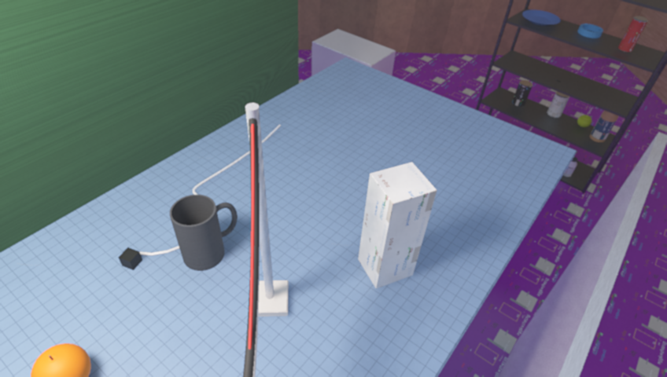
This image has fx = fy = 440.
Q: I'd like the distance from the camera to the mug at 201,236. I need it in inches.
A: 27.5 inches
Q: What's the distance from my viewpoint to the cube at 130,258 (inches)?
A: 29.0 inches
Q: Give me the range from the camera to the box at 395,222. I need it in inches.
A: 25.1 inches
